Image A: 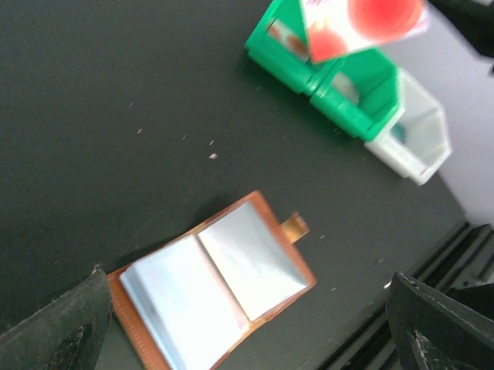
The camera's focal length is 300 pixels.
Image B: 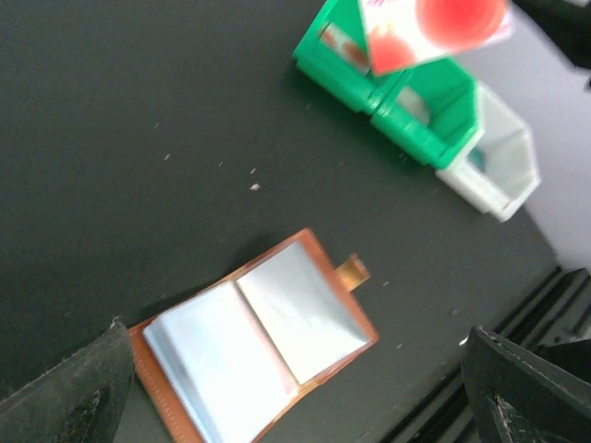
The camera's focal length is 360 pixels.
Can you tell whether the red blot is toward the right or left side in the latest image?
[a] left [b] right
b

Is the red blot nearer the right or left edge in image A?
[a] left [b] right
b

